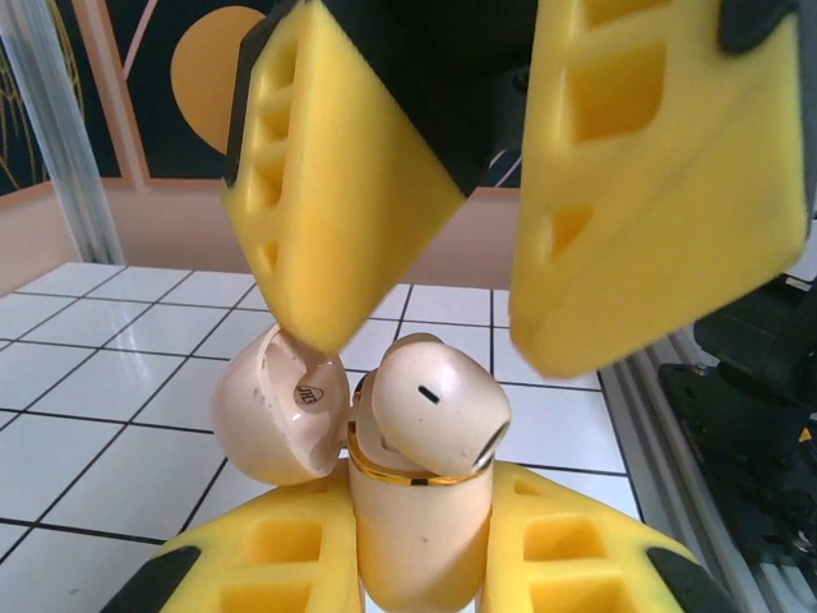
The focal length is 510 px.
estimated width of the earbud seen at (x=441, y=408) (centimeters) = 1.8
